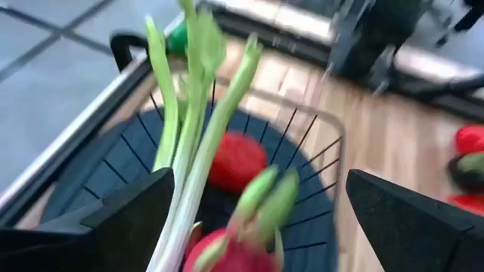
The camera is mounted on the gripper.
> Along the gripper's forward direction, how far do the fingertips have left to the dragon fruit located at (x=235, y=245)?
Close to 3.3 inches.
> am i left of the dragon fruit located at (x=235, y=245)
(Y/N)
N
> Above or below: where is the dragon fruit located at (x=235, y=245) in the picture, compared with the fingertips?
In the picture, the dragon fruit located at (x=235, y=245) is below the fingertips.
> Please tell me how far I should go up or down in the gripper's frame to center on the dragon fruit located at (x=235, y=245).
Approximately 4.6 inches down.
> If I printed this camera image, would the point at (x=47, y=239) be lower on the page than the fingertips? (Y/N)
Y.
